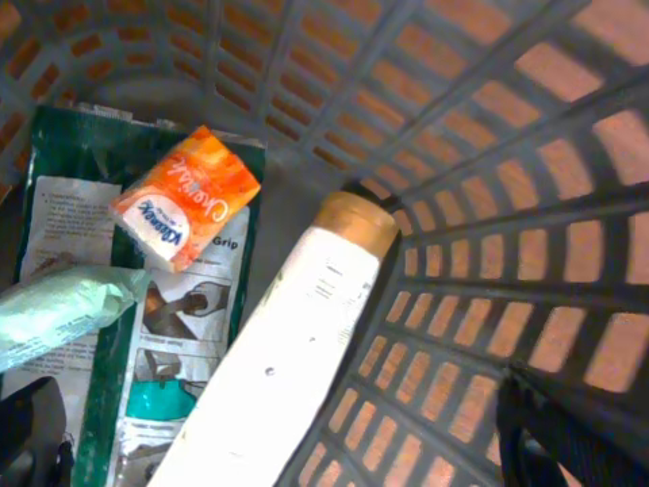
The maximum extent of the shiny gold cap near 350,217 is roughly 0.047 m.
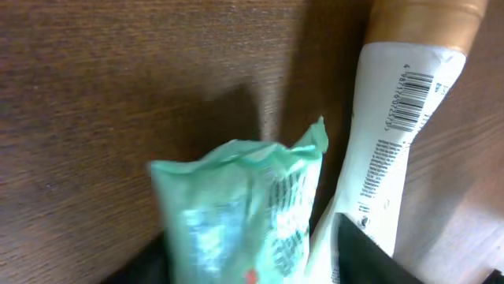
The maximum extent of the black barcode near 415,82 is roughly 0.026 m.
